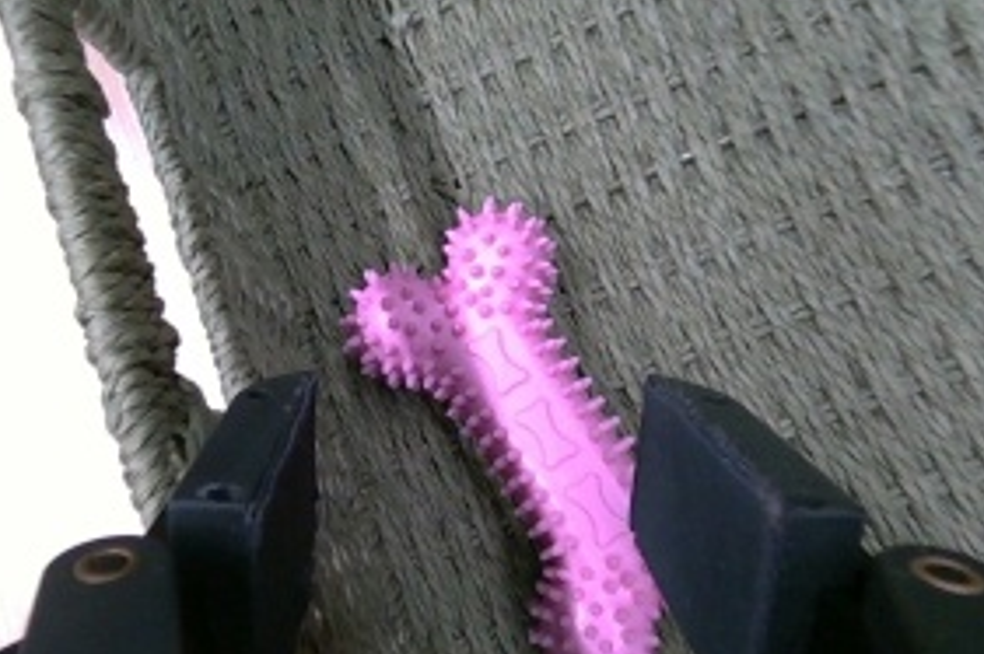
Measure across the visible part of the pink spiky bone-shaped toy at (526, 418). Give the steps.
True span ≈ 9.5 cm
Edges: (439, 277), (658, 632)
Span in pixels = √((658 - 439)² + (632 - 277)²) = 417 px
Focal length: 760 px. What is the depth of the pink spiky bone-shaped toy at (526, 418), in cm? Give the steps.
Depth = focal length × true span / span in pixels = 760 × 9.5 / 417 = 17.3 cm
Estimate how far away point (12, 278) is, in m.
0.25
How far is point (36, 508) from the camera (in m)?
0.24
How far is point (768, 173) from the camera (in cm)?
20.4
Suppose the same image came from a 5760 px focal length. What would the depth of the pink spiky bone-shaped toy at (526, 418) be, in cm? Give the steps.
Depth = focal length × true span / span in pixels = 5760 × 9.5 / 417 = 131.2 cm
